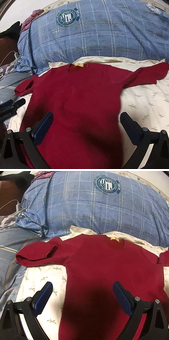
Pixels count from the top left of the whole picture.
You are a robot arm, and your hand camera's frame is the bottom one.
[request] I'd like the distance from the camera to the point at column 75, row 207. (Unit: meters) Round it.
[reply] 0.38
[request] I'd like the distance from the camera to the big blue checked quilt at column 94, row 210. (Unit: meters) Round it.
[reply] 0.38
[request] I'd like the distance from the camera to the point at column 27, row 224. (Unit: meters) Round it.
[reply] 0.34
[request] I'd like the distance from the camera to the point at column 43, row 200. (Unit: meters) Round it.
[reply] 0.34
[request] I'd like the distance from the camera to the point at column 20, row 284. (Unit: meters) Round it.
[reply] 0.20
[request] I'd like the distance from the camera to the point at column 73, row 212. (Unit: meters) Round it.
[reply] 0.39
